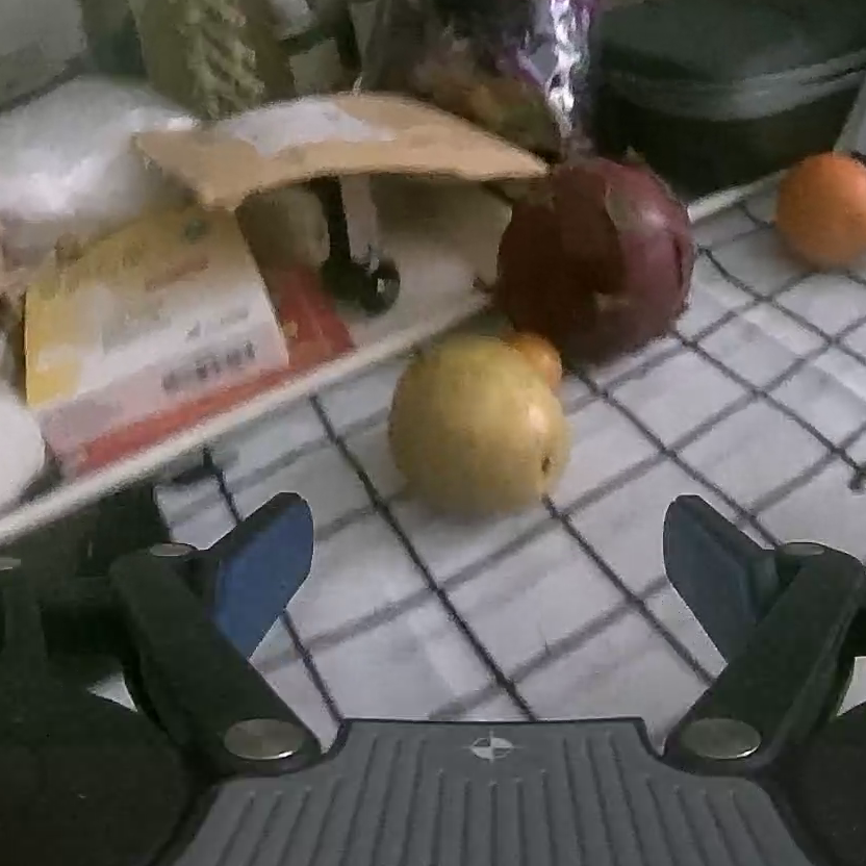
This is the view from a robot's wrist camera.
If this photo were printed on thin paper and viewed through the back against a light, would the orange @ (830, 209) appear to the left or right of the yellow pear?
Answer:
Left
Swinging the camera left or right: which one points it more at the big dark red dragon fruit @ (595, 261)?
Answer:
Right
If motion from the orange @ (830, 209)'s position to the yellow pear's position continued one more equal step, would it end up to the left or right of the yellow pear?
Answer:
Left
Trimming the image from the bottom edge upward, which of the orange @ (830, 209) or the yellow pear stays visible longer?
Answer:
The orange
